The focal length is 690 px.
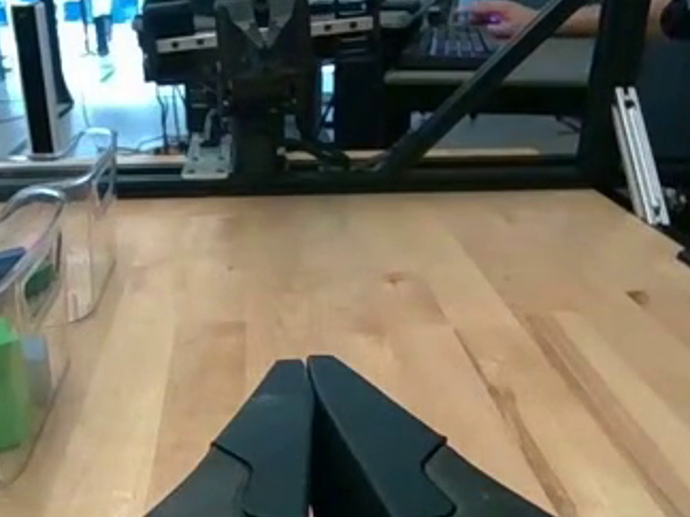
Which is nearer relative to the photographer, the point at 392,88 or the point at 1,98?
the point at 392,88

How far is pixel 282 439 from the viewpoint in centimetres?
7.6

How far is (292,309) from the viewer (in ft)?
1.64

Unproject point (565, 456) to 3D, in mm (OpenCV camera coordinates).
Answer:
(110, 101, 367)

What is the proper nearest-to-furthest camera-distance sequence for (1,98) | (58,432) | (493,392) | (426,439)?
(426,439)
(58,432)
(493,392)
(1,98)

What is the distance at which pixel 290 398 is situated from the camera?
8.7 cm

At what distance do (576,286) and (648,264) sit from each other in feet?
0.27

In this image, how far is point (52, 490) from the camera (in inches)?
12.33

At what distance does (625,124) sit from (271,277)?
424 millimetres

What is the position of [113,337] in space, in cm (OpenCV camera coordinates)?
(-15.7, 5.4, 45.1)

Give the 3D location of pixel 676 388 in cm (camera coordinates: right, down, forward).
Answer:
(19.0, 7.6, 43.1)

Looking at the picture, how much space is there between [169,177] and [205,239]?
15.3 cm

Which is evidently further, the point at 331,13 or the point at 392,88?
the point at 392,88

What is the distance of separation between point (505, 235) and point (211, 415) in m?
0.37

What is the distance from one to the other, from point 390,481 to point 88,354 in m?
0.40

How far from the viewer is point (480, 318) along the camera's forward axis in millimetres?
504

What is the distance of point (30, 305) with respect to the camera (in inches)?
13.49

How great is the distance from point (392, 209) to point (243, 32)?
0.27 meters

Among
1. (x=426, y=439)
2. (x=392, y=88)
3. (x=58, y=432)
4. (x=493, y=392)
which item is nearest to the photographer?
(x=426, y=439)

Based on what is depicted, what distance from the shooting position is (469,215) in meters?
0.71

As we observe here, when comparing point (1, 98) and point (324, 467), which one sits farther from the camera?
point (1, 98)

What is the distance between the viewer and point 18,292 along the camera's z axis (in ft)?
1.04

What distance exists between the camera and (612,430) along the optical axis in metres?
0.39
